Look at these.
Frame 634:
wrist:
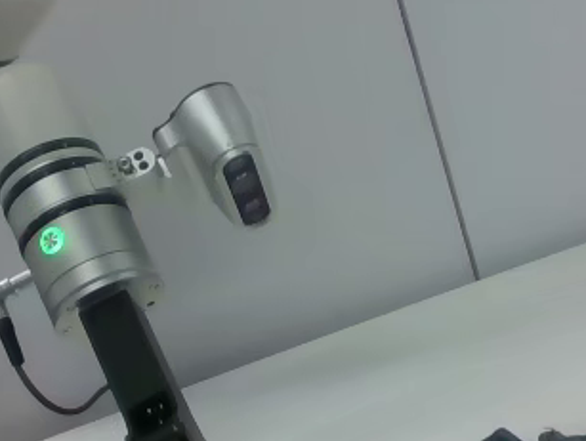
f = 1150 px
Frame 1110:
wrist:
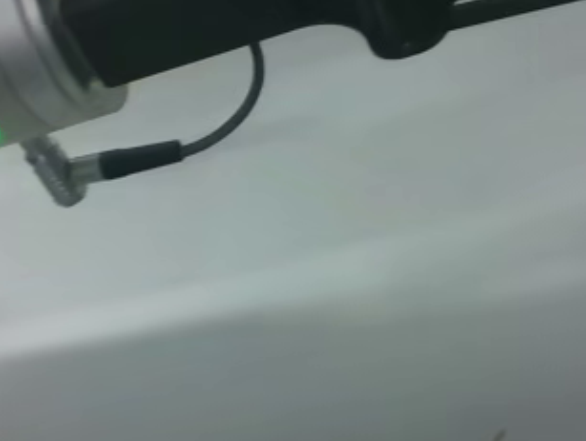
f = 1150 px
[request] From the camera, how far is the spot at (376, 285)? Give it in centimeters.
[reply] 36.0 centimetres
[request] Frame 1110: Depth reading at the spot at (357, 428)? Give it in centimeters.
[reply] 33.3 centimetres
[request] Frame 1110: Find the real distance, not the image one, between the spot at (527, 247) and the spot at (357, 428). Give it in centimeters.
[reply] 7.7 centimetres
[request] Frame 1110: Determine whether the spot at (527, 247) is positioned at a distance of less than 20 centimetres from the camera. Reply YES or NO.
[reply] NO
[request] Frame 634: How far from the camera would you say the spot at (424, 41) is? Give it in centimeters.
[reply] 83.2 centimetres
